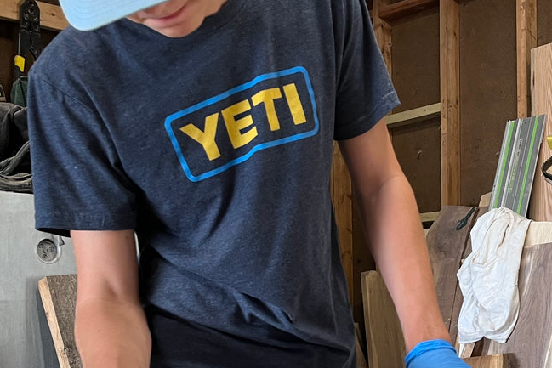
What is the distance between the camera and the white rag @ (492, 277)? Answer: 238.1 centimeters
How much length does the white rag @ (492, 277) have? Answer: 28.3 centimeters
